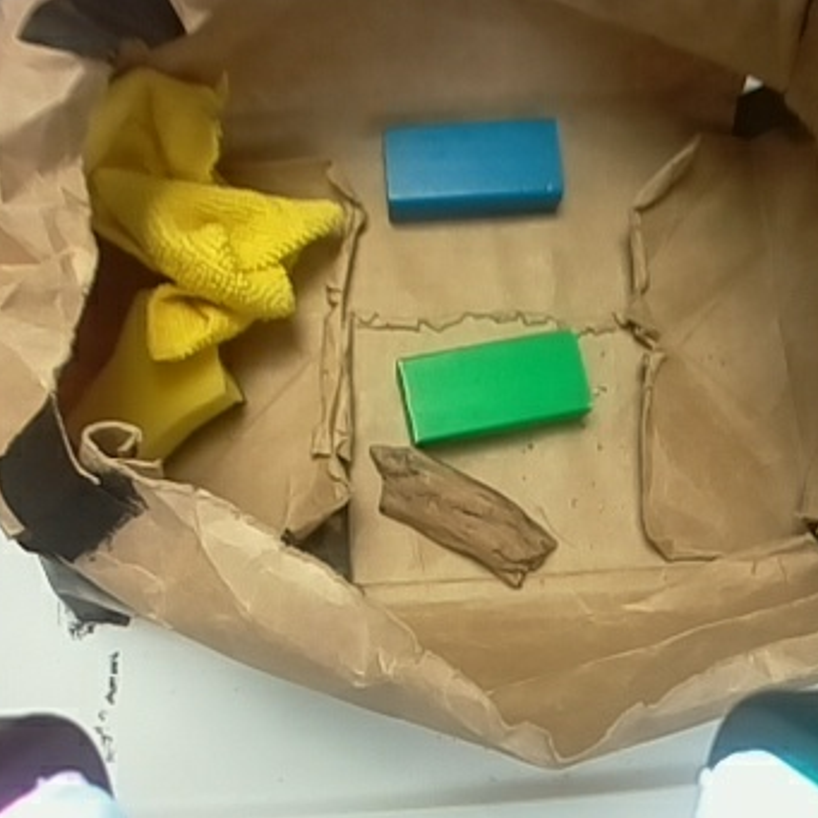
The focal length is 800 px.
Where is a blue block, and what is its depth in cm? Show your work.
Pixel: (464, 166)
Opposite edges: (388, 175), (560, 164)
Apparent size = sqrt((560 - 388)^2 + (175 - 164)^2) = 172 px
Actual size: about 6.0 cm
Distance from the camera = focal length * actual size / apparent size = 800 * 6.0 / 172 = 27.9 cm
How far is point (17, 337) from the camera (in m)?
0.16
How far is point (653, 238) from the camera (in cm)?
27.2
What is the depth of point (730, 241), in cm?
27.7
